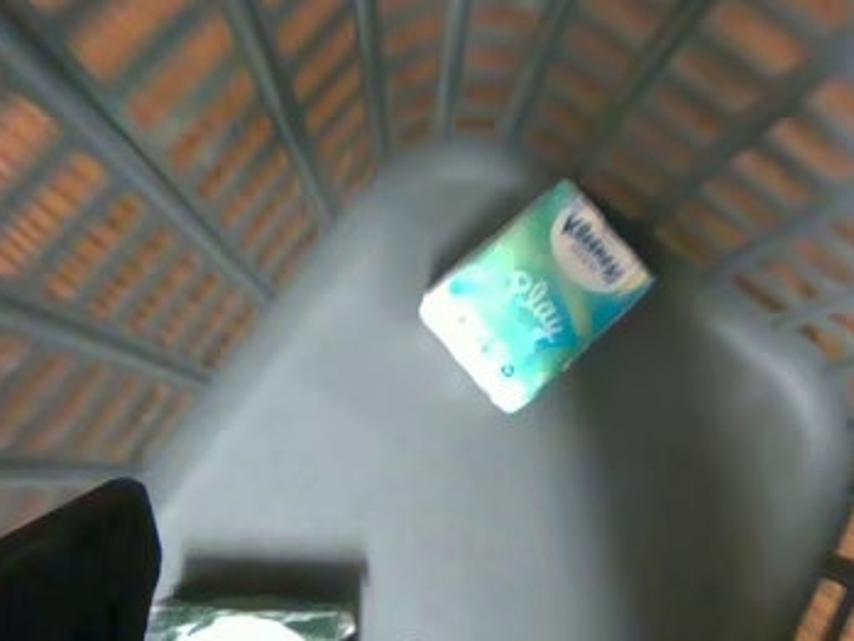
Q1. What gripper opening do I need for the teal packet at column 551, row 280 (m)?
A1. Roughly 0.051 m.

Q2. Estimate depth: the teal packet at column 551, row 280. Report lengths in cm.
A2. Roughly 29.4 cm.

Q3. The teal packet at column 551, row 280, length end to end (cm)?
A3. Roughly 7.6 cm.

